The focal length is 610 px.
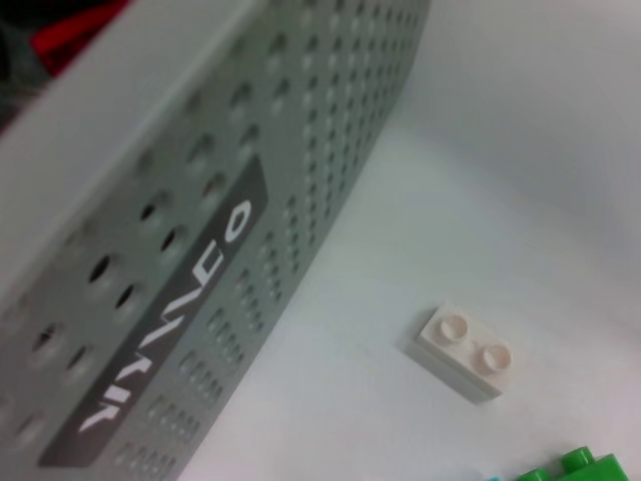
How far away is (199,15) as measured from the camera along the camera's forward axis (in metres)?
0.063

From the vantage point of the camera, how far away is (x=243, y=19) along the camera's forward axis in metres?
0.068

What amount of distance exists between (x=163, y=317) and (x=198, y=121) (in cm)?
3.7

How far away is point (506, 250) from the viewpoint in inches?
8.60

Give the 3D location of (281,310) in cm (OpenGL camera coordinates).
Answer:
(-1.0, -2.1, -19.2)

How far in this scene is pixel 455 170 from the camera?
0.231 m

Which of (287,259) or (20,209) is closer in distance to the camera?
(20,209)

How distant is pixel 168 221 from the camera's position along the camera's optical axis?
0.082m

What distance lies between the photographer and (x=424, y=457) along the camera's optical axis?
0.627 feet

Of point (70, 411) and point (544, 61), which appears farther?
point (544, 61)

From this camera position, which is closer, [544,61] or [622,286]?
[622,286]

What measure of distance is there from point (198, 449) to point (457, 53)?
184mm

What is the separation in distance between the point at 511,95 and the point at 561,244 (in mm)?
65

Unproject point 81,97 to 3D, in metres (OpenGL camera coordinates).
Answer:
(-0.023, 0.014, -0.060)

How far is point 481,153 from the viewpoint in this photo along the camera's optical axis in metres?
0.234

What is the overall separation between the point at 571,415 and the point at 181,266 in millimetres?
154

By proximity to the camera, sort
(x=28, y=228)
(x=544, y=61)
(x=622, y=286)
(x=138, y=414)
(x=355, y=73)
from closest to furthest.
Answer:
(x=28, y=228), (x=138, y=414), (x=355, y=73), (x=622, y=286), (x=544, y=61)

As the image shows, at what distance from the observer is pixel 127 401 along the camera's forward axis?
10.3 cm

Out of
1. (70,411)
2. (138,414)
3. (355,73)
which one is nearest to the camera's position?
(70,411)

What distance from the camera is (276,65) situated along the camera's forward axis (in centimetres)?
9.0

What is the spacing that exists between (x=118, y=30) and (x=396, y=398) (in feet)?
0.522

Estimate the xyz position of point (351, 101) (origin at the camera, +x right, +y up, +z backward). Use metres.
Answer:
(0.009, 0.035, -0.152)

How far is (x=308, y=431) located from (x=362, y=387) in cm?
2.2
